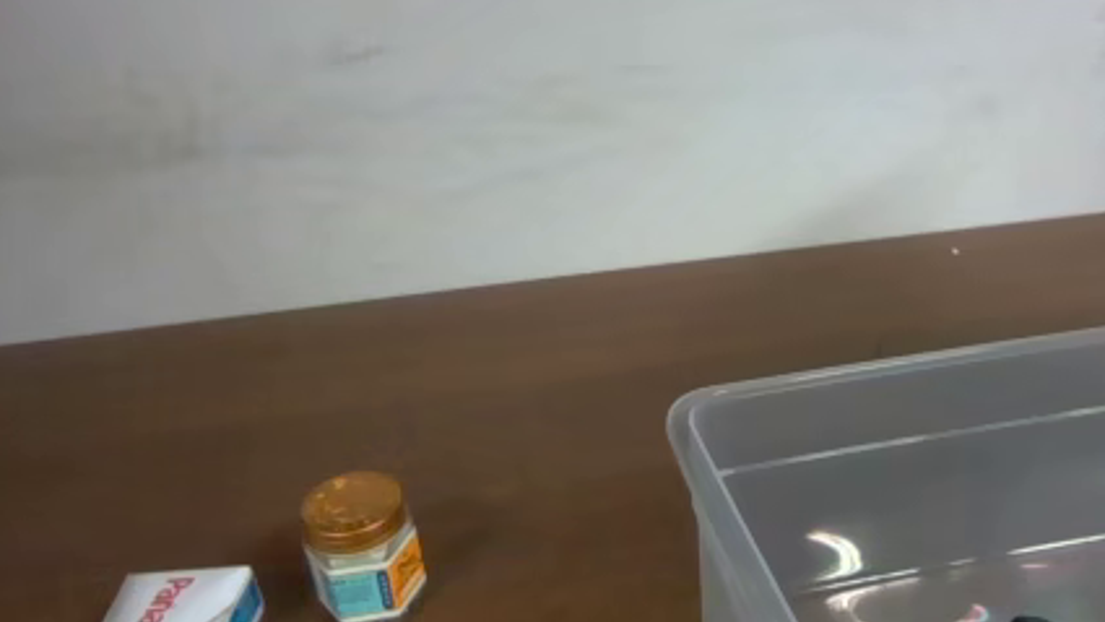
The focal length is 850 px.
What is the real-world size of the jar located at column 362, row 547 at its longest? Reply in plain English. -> At its longest, the jar located at column 362, row 547 measures roughly 6 cm.
